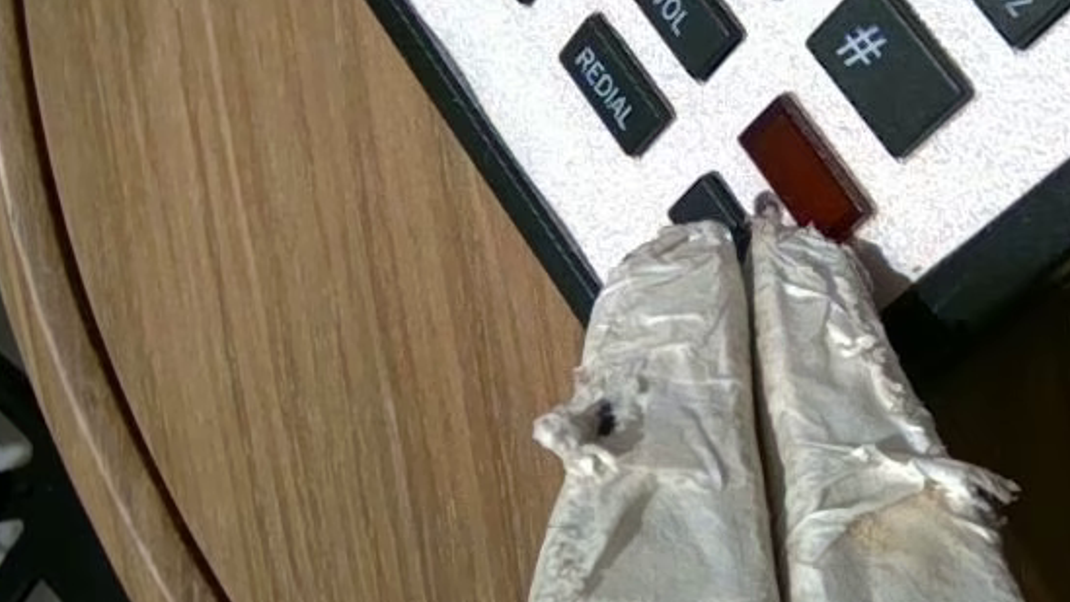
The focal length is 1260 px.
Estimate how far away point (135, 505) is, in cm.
25.6
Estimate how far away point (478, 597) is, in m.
0.21
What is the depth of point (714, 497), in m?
0.09
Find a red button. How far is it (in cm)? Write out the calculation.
Location: (776, 137)
Edges: (760, 113), (846, 236)
Span in pixels = √((846 − 760)² + (236 − 113)²) = 150 px
True span ≈ 1.5 cm
Distance from the camera = focal length × true span ÷ span in pixels = 1260 × 1.5 ÷ 150 = 12.6 cm
